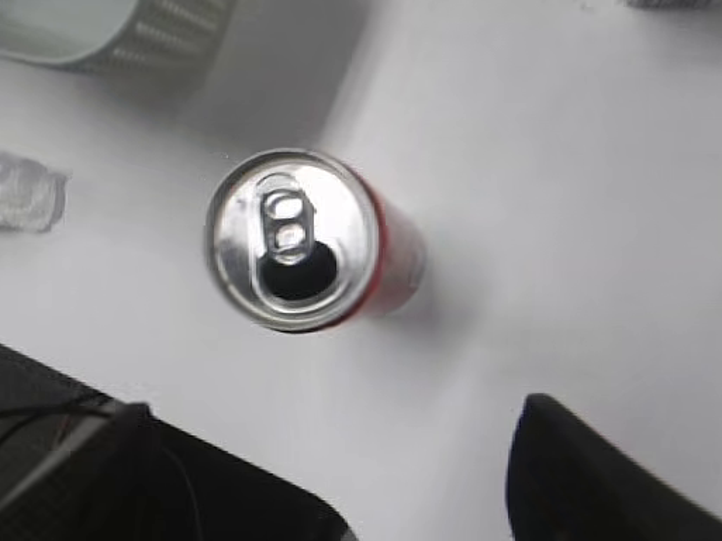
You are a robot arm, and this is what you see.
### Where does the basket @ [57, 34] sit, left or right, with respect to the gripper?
left

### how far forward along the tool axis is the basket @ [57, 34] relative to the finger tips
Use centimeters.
29.3 cm

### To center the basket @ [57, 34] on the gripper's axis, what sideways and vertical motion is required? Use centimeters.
14.0 cm to the left, 5.5 cm up

